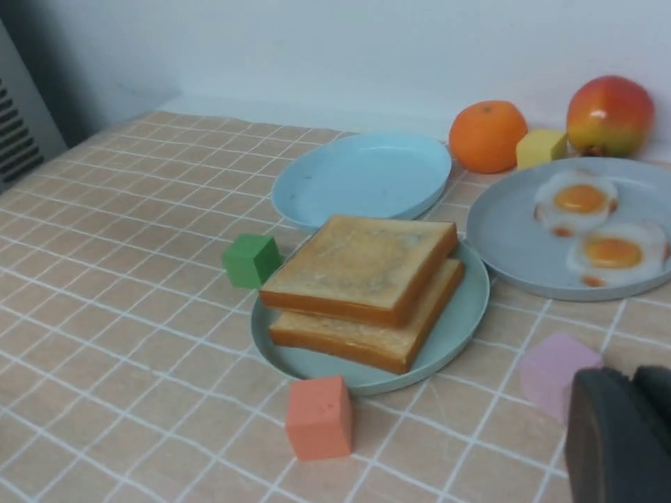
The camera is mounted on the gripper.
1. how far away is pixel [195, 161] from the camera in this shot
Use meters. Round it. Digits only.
0.81
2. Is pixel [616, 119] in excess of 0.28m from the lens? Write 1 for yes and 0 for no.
1
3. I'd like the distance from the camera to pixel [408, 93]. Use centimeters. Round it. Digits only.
75
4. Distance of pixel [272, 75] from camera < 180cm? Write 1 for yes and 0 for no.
1
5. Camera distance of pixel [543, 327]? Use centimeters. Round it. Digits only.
44
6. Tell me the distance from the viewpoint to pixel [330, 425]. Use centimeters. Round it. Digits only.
38
